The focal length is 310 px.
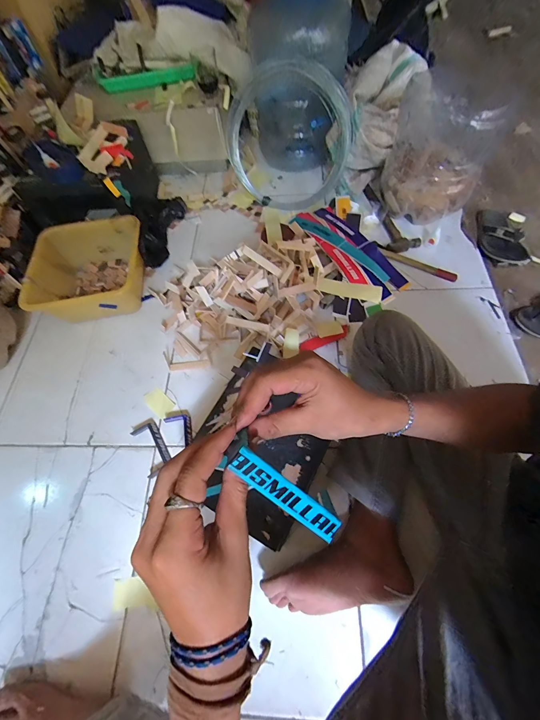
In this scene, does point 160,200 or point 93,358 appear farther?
point 160,200

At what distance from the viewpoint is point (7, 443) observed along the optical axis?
693mm

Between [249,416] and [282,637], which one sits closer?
[249,416]

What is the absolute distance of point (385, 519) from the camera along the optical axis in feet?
1.70

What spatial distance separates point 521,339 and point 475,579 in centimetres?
66.3

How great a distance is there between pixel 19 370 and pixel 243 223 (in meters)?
0.70

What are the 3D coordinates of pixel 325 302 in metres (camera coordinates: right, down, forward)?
(0.138, -0.144, 0.769)

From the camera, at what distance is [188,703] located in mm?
184

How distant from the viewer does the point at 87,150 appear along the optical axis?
0.73 meters

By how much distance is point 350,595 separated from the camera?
0.48 metres

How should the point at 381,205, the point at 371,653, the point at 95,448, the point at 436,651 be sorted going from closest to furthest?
the point at 436,651 < the point at 371,653 < the point at 95,448 < the point at 381,205

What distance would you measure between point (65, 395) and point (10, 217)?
516 millimetres

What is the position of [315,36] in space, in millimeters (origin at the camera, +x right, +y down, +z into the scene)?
(100, -719, 688)

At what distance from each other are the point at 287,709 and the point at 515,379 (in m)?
0.72

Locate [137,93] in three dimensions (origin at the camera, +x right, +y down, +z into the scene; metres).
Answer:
(-0.389, -0.782, 0.908)

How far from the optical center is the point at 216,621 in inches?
7.63

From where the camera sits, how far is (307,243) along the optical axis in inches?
32.42

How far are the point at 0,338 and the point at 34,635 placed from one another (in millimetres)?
612

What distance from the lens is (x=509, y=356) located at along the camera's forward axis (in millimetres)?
683

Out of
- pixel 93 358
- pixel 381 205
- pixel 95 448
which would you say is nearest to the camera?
pixel 95 448

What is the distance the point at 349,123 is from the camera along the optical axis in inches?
30.92

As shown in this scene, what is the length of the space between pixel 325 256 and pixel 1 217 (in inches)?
33.17

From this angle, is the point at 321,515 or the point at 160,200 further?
the point at 160,200
